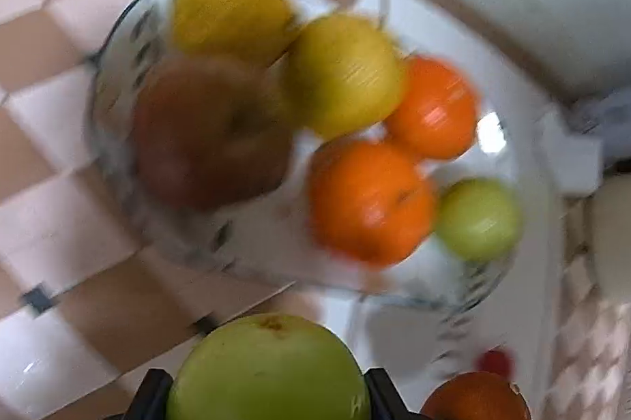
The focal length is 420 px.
Gust hitting the patterned plate at pixel (185, 247) on its outward-facing side: would it move right or left in the photo?
right
To look directly at the brown pear, should a person sharing the camera's viewpoint turn right or left?
left
